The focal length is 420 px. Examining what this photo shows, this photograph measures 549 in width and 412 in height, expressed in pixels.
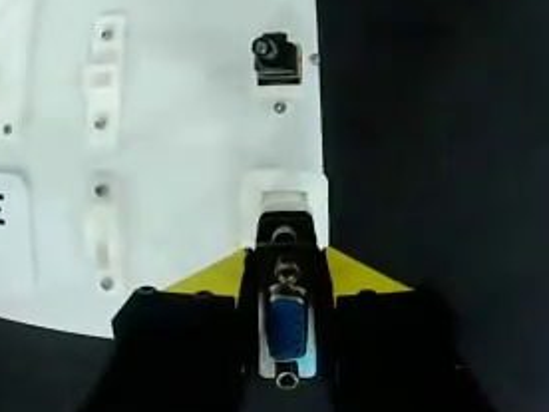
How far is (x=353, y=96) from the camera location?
0.173 metres

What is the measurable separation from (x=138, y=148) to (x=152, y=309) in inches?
4.24

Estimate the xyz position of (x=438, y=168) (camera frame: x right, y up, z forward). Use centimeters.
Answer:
(7.1, 1.5, 17.5)

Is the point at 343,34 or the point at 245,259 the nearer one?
the point at 245,259

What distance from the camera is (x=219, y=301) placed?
3.26 inches

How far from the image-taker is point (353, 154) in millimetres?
175

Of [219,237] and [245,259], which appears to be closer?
[245,259]

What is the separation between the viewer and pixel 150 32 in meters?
0.168

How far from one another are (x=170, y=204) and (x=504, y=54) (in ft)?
0.549

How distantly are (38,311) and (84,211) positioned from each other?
0.061 metres

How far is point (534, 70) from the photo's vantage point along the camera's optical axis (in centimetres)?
16.9

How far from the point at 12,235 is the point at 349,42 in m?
0.184

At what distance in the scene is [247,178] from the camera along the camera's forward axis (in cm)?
16.5

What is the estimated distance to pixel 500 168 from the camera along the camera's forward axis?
17.4 cm

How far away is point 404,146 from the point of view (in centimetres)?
17.4

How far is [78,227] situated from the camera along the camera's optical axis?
0.176 m

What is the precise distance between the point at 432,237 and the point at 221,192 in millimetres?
93

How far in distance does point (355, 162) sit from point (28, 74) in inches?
6.19

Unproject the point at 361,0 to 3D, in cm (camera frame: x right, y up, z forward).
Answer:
(3.8, 9.0, 16.9)

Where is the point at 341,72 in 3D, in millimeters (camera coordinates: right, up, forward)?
(28, 57, 172)
